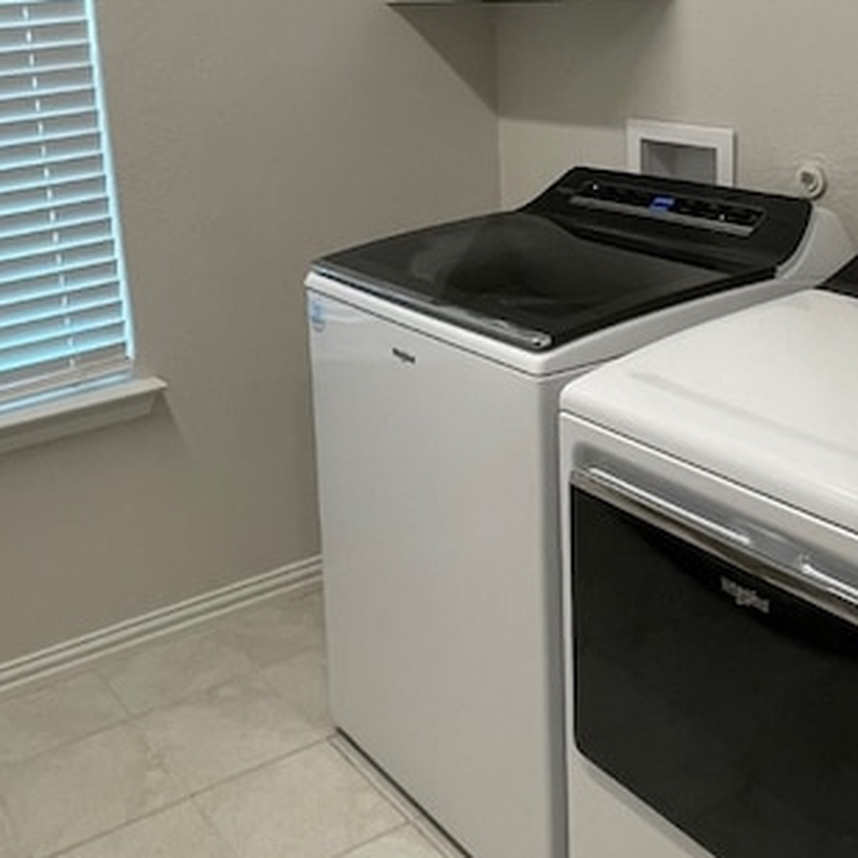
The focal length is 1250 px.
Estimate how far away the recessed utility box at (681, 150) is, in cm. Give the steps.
Edges: (628, 148), (736, 159)
Physical span: about 20.5 cm
Span in pixels = sqrt((736 - 628)^2 + (159 - 148)^2) = 109 px
Depth = focal length * physical span / span in pixels = 1250 * 20.5 / 109 = 235.1 cm
